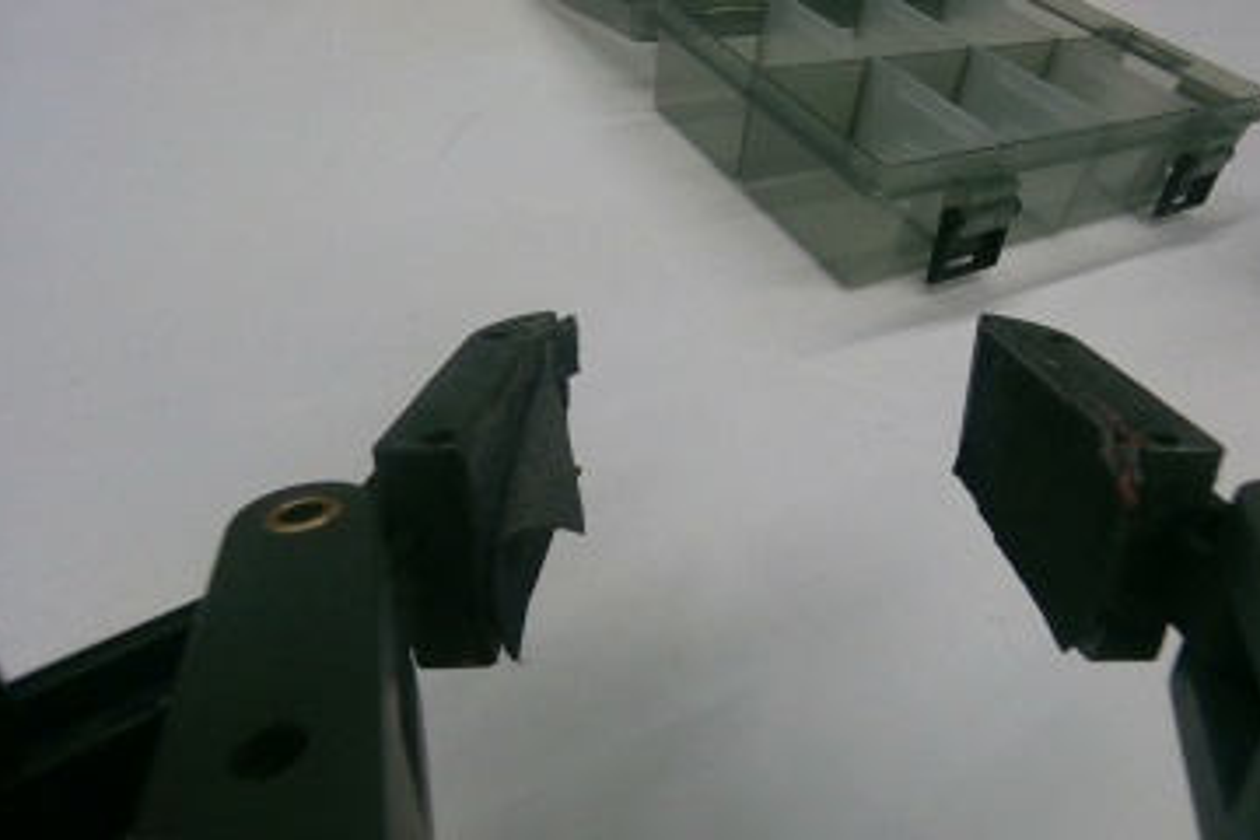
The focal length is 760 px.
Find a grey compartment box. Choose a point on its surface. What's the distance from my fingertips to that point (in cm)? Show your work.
Where the fingertips would meet: pixel (762, 387), depth ≈ 10.8 cm
Grey compartment box: pixel (932, 131), depth ≈ 32.2 cm
Forward = object depth - fingertip depth = 32.2 - 10.8 = 21.4 cm
Right of the fingertips ≈ 8.2 cm
Down from the fingertips ≈ -11.9 cm
Total distance = √(forward² + right² + down²) = √(21.4² + 8.2² + (-11.9)²) = 25.8 cm
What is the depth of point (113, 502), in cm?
18.4
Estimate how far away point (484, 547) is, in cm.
8.3
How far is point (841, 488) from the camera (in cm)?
22.9
